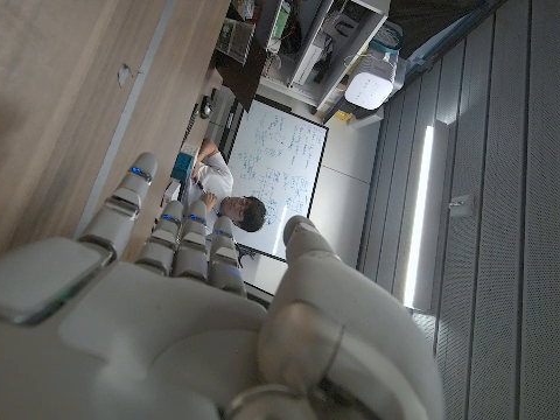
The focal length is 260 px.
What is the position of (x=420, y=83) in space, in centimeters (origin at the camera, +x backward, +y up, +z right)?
(-259.1, 105.7, 124.1)

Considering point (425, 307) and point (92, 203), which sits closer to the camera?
point (92, 203)

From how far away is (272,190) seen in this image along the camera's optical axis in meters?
2.137

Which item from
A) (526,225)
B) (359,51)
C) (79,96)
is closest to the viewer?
(79,96)

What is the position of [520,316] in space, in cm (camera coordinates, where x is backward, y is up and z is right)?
(-131.9, -44.3, 105.4)

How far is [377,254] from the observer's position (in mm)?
2359

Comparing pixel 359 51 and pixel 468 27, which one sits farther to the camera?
pixel 468 27

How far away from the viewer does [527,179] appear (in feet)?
4.916

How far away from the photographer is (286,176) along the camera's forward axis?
7.214 feet

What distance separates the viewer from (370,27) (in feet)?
6.166

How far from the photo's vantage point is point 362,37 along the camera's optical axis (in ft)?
6.385

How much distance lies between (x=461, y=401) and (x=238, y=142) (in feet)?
6.570

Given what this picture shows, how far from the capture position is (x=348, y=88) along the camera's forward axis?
215.4 cm

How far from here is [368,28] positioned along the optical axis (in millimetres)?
1903

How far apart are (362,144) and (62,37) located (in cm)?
295.4

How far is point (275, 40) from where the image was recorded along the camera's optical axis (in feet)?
6.829

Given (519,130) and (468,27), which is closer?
(519,130)

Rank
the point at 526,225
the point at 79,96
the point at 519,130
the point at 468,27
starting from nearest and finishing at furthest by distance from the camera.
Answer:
the point at 79,96 < the point at 526,225 < the point at 519,130 < the point at 468,27

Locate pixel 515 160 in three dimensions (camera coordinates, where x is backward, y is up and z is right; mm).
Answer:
(-1589, 241, 1227)

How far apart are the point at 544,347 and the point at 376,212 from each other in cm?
144.8

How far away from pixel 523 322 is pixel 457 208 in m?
0.675

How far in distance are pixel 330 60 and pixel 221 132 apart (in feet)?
3.857

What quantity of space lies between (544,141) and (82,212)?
77.21 inches
